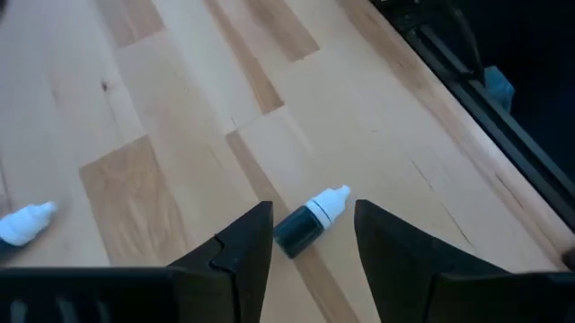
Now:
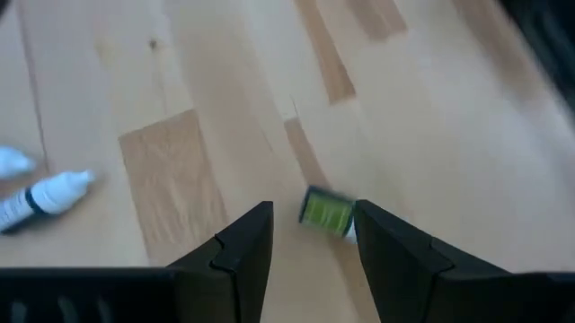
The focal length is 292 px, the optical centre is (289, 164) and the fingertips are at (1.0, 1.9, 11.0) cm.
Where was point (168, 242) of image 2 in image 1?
[131, 255]
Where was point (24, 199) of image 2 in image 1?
out of view
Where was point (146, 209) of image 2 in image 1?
[109, 228]
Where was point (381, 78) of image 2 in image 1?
[303, 88]
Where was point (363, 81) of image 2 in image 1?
[289, 92]
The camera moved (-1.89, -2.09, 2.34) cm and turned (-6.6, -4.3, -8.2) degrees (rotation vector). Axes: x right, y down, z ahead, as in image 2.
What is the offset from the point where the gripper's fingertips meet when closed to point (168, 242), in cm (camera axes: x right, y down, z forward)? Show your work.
In image 1: (131, 255)
Lens distortion: small
With the camera's turn undone = (131, 255) rotated by (6.6, 4.3, 8.2) degrees = (153, 196)
Shift in y = 196 - 242 = -46 px
Pixels from centre = 196 - 164 = 32 px
Depth = (focal length * move down - pixels from centre * move ahead) / shift = (292 * (-2.09) - 32 * 2.34) / (-46) = (-610.28 - 74.88) / (-46) = -685.16 / (-46) = 14.9 cm
Right of the camera = (x - centre x) * depth / focal length = (168 - 289) * 14.9 / 292 = -6.2 cm
Down from the camera = (y - centre y) * depth / focal length = (242 - 164) * 14.9 / 292 = 4.0 cm
From the fingertips = (right, down, depth) - fingertips = (-6.2, 4.0, 14.9) - (1.0, 1.9, 11.0) = (-7.2, 2.1, 3.9) cm
Between the fingers? no
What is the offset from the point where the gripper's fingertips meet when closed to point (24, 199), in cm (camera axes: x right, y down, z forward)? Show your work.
In image 1: out of view, so can't triangulate
Estimated depth ≈ 14.1 cm
Right of the camera ≈ -13.0 cm
Down from the camera ≈ 1.7 cm
From the fingertips = (right, down, depth) - fingertips = (-13.0, 1.7, 14.1) - (1.0, 1.9, 11.0) = (-14.0, -0.2, 3.1) cm
Between the fingers? no
